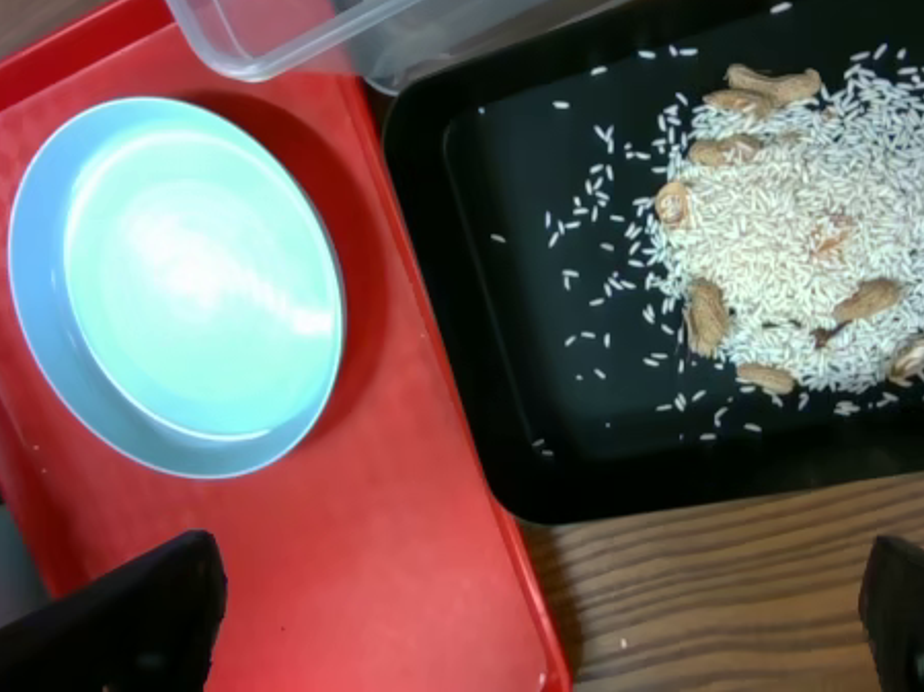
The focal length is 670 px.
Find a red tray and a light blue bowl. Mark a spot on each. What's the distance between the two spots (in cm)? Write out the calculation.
Red tray: at (387, 600), depth ≈ 35.5 cm
Light blue bowl: at (175, 282), depth ≈ 33.4 cm
Offset in the image plane ≈ 19.7 cm
Depth offset = 35.5 − 33.4 = 2.1 cm
Distance = √(offset in the image plane² + depth offset²) = √(19.7² + 2.1²) = 19.8 cm
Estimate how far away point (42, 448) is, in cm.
38.6
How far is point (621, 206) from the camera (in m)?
0.28
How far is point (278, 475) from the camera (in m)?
0.35
